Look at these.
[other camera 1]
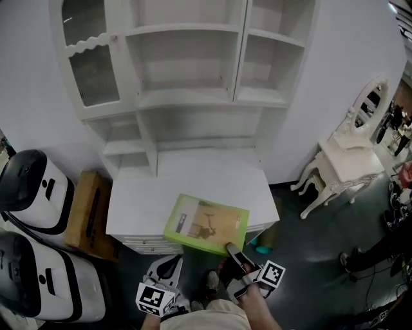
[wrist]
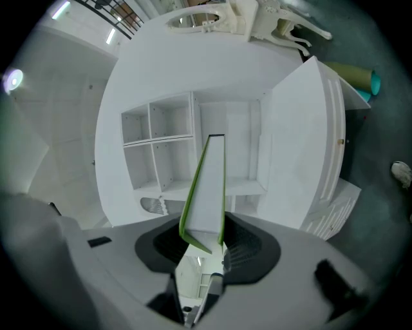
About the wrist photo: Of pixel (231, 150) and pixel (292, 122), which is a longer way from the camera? pixel (231, 150)
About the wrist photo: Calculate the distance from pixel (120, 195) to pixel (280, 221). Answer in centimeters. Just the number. 185.4
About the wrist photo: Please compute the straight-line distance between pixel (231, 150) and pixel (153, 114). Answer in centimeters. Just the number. 69.2
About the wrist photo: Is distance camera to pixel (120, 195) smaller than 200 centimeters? yes
